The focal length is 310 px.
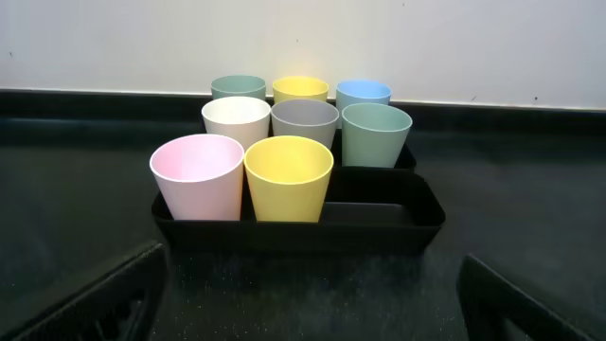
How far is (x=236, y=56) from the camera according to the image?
1.460 feet

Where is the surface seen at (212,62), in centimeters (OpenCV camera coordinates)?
(-12.3, -15.9, 45.1)

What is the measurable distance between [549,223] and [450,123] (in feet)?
0.701

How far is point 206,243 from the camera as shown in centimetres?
27.0

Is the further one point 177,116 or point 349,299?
point 177,116

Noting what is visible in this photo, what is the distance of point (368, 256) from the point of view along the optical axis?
276mm

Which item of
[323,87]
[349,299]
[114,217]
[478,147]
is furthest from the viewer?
[478,147]

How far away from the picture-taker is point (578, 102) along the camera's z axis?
49.6cm

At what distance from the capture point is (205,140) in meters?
0.284

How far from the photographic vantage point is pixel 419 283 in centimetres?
25.5

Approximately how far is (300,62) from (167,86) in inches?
8.28

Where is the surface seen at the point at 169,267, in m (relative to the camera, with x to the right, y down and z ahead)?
(-0.109, 0.082, 0.262)

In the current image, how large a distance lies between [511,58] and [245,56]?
39.5 centimetres

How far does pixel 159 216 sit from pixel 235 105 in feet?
0.525

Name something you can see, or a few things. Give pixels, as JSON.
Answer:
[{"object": "pink cup", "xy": [197, 175]}, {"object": "tray", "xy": [379, 223]}, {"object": "yellow cup", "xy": [289, 177]}]

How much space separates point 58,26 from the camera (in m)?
0.422

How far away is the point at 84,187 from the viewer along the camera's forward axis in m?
0.354

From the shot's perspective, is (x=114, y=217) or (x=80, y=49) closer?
(x=114, y=217)
